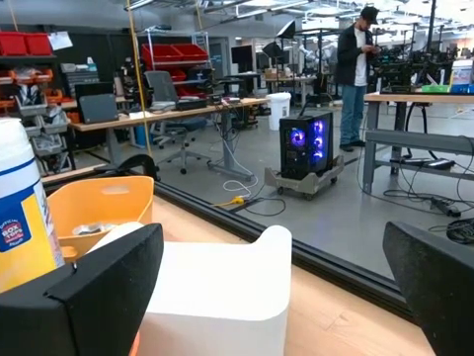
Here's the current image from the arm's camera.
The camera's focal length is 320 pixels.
| the dark blue label at (8, 223) depth along approach from the gripper tips | 5.1 centimetres |
| lateral correction for the dark blue label at (8, 223) | Left |
